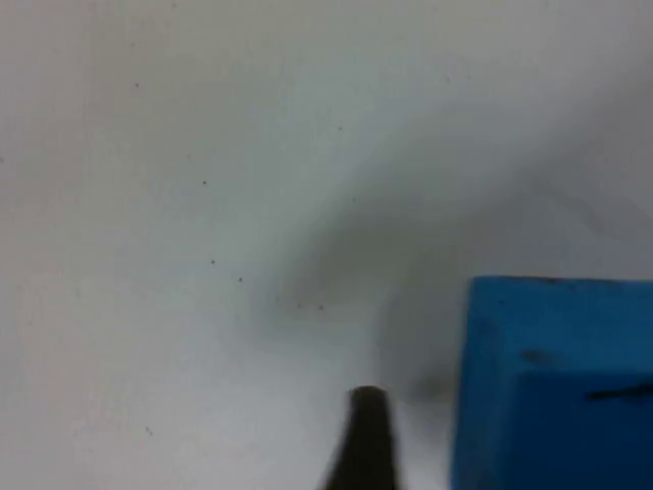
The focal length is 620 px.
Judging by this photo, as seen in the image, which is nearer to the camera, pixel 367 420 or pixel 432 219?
pixel 367 420

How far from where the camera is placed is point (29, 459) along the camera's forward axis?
148 mm

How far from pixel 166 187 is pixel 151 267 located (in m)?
0.02

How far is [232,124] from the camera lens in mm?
128

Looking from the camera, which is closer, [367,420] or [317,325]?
[367,420]

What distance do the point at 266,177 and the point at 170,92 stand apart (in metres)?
0.03

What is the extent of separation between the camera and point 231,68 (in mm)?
126

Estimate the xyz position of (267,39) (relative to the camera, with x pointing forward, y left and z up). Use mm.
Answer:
(124, 11, 44)

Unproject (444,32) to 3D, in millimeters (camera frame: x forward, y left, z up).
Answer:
(122, -23, 45)

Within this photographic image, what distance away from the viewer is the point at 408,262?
0.13 metres

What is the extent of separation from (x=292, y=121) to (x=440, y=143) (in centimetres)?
3.0

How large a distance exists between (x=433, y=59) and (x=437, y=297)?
49 millimetres

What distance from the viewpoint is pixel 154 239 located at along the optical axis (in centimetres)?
13.5

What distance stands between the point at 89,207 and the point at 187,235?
0.02 metres

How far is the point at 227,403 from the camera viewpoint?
14.2cm

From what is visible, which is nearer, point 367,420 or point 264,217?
point 367,420

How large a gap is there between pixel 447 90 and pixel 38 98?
3.30 inches

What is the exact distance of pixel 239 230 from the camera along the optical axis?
13.3 centimetres

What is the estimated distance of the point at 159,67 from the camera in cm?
12.7

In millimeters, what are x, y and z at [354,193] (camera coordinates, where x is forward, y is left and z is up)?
(129, -6, 14)

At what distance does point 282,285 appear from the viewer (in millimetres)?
135
